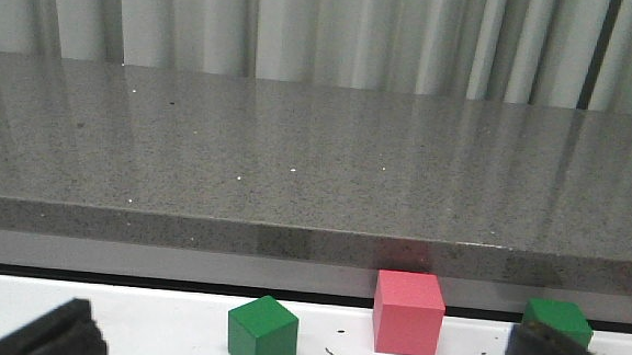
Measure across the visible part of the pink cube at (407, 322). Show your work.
Real span: about 8.2 cm
Edges: (404, 354), (412, 273)
Span in pixels = sqrt((412 - 404)^2 + (354 - 273)^2) = 81 px
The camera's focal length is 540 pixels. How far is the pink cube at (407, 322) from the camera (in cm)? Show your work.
Distance = focal length * real span / span in pixels = 540 * 8.2 / 81 = 54.7 cm
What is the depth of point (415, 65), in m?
1.10
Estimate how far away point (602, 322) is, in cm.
59.5
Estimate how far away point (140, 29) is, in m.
1.08
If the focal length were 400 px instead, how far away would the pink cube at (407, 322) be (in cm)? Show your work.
Distance = focal length * real span / span in pixels = 400 * 8.2 / 81 = 40.5 cm
